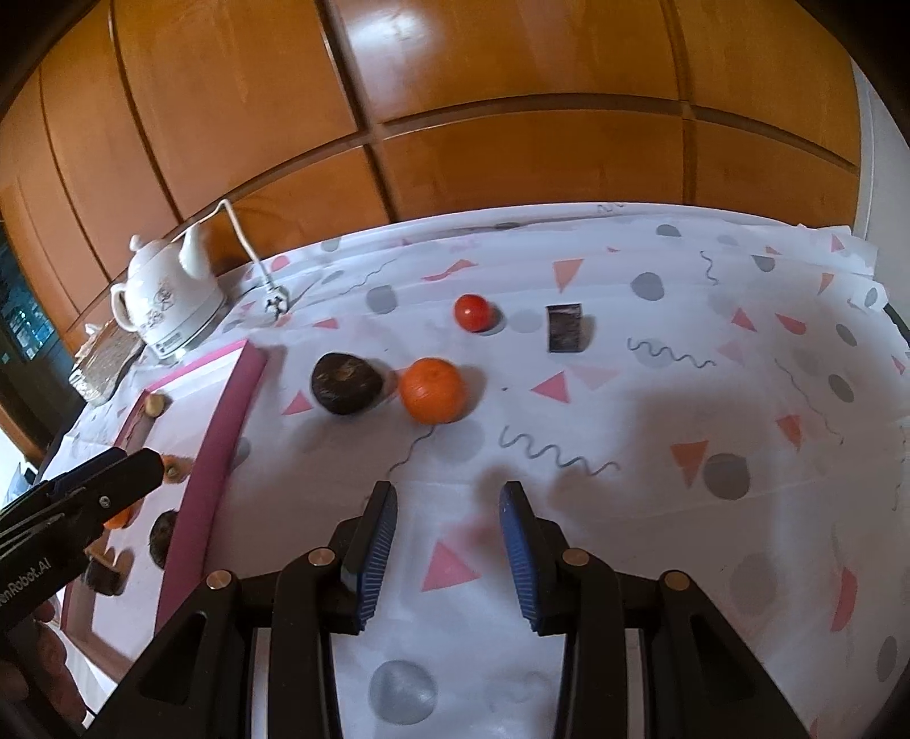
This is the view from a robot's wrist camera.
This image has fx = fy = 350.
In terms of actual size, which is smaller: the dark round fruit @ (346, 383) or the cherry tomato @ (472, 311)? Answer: The cherry tomato.
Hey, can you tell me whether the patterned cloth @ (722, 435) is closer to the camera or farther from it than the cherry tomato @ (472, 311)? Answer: Closer.
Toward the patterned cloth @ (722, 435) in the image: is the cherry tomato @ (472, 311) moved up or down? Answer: Down.
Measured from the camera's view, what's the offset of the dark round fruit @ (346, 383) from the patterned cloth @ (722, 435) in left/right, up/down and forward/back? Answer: 0.225 meters to the left / 0.031 meters up / 0.068 meters forward.
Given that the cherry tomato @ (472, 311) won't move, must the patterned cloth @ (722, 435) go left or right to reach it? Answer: Left.
